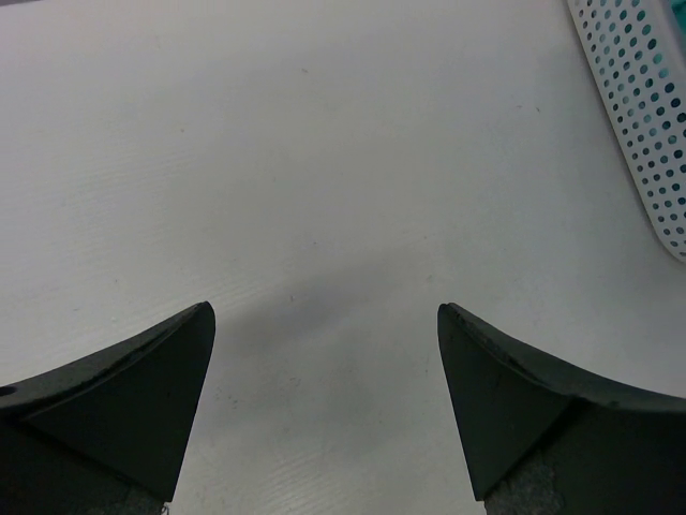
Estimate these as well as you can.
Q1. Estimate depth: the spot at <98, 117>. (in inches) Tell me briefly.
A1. Approximately 10.5 in.

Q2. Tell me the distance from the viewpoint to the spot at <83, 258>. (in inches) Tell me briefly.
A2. Depth: 9.9 in.

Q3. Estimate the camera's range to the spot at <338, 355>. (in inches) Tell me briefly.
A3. It's about 10.8 in away.

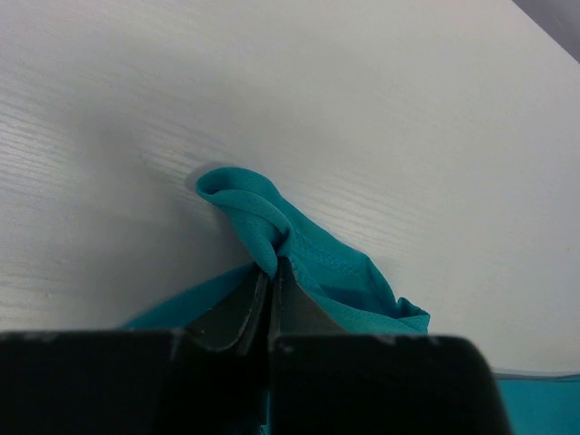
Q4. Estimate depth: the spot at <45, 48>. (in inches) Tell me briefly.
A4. Approximately 4.3 in.

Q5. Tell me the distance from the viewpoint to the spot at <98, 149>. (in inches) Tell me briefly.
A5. Depth: 4.7 in.

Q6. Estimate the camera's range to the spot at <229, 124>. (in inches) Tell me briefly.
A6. It's about 5.4 in away.

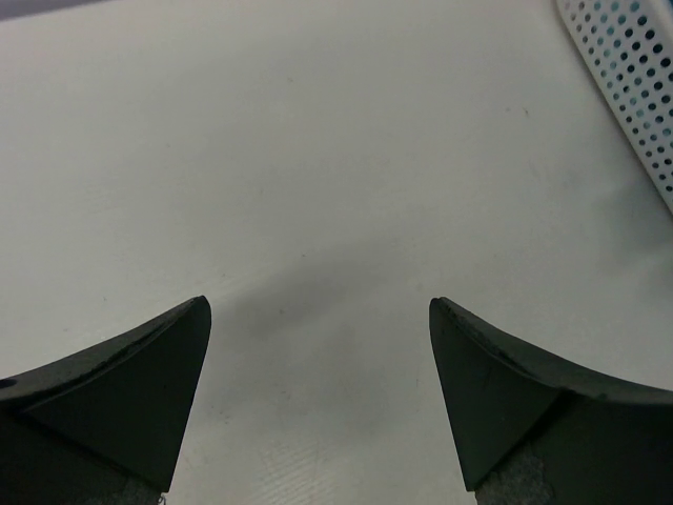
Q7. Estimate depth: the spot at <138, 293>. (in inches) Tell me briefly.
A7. Approximately 9.9 in.

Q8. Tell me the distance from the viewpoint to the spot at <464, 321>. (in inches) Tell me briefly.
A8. Depth: 4.5 in.

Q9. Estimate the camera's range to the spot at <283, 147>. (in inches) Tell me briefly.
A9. It's about 11.4 in away.

